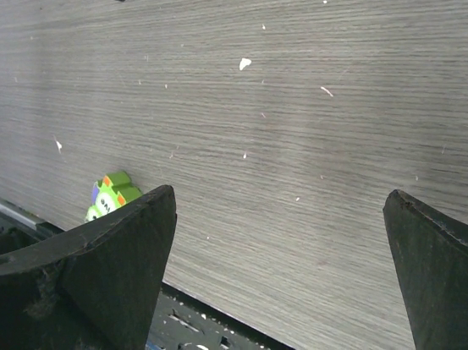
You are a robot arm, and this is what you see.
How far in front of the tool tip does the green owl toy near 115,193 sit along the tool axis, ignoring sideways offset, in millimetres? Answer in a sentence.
To be level with the green owl toy near 115,193, the gripper must still advance 95mm.
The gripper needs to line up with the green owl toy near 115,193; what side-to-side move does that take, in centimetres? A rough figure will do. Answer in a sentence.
The left-right offset of the green owl toy near 115,193 with respect to the end effector is 15cm left.
